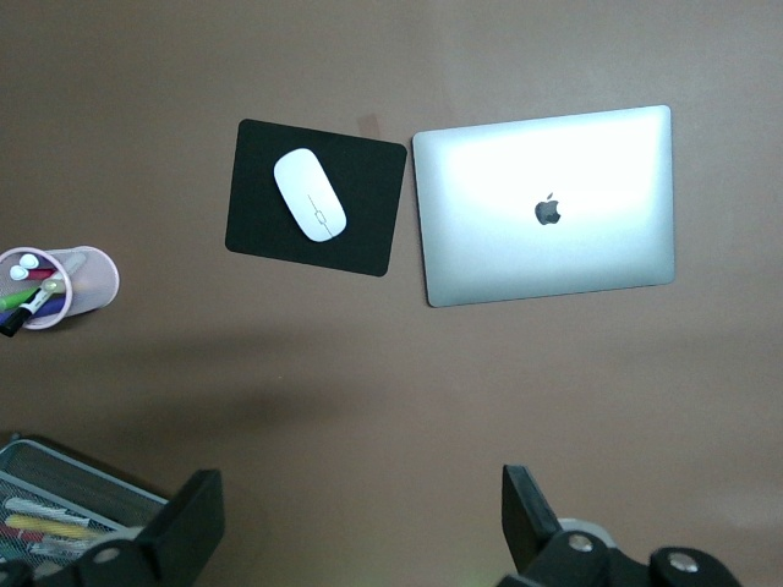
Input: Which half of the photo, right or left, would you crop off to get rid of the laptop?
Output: right
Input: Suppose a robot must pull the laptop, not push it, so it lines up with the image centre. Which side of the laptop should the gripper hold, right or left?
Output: left
